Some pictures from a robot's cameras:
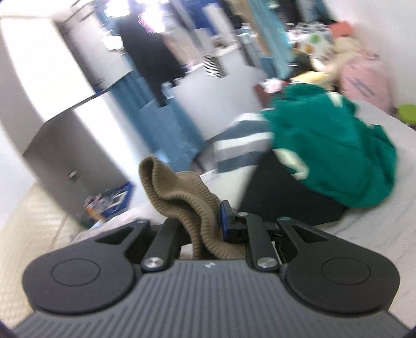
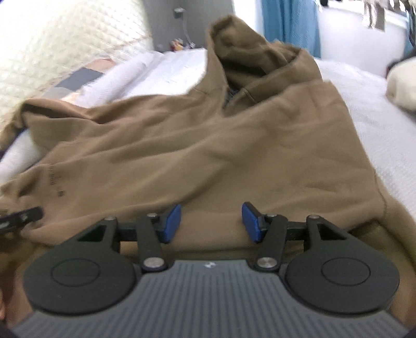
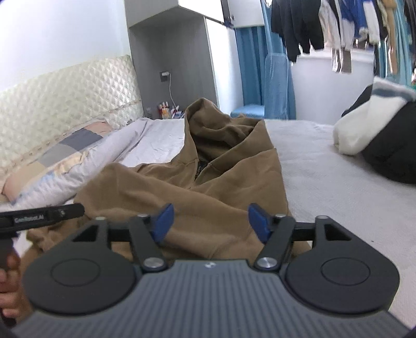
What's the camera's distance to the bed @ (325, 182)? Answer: 401mm
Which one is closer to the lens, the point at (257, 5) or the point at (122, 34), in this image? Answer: The point at (122, 34)
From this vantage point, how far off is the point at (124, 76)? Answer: 1187mm
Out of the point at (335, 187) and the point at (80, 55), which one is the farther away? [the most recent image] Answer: The point at (80, 55)
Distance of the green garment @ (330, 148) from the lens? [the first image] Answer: 351mm
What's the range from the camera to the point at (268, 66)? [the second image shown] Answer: 367mm
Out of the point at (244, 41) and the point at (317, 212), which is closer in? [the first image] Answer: The point at (317, 212)
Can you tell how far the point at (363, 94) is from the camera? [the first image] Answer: 998mm
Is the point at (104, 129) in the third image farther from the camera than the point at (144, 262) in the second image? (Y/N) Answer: Y
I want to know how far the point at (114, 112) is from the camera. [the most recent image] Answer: 1151mm
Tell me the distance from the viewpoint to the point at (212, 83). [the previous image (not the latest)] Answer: 376mm
